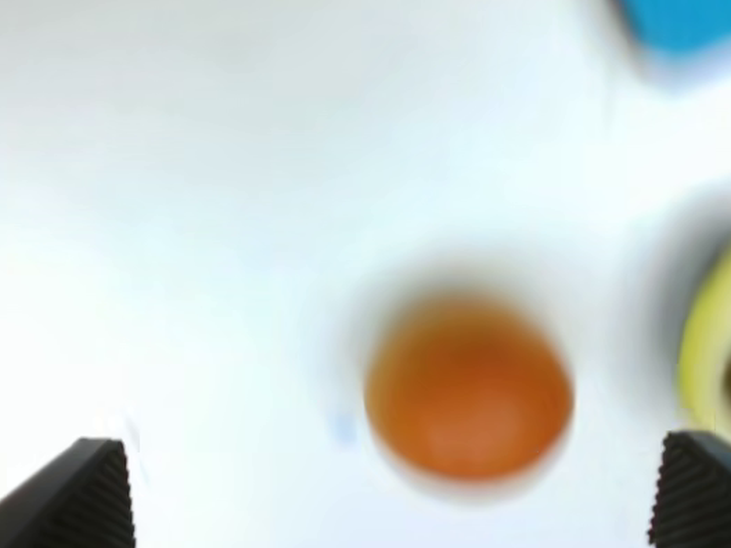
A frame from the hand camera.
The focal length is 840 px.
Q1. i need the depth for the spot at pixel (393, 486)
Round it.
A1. 12 inches

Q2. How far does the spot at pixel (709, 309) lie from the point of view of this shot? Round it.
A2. 10 inches

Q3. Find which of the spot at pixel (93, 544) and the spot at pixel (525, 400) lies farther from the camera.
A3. the spot at pixel (525, 400)

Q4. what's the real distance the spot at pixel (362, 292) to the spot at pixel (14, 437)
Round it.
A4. 5 inches

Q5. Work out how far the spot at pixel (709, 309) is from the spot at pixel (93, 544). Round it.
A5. 8 inches

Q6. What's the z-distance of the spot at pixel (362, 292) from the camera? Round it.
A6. 11 inches

